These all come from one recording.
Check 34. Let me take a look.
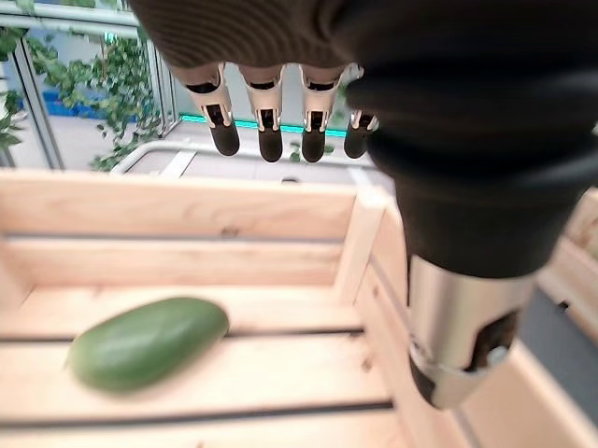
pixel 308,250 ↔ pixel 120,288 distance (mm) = 184
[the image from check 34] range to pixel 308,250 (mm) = 286
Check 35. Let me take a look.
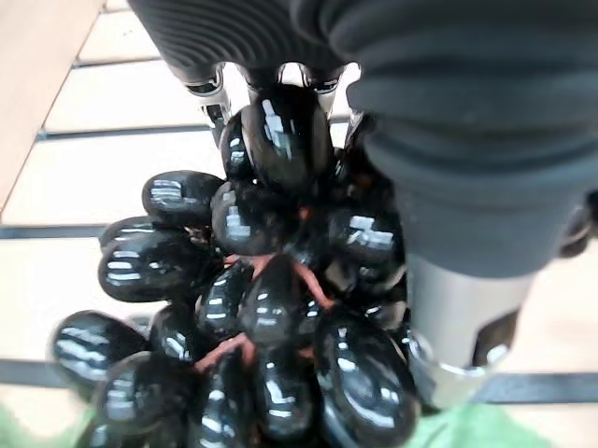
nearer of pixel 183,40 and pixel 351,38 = pixel 351,38
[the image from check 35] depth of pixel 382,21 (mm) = 43
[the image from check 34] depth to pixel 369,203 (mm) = 251
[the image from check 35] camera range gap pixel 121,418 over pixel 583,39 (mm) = 45
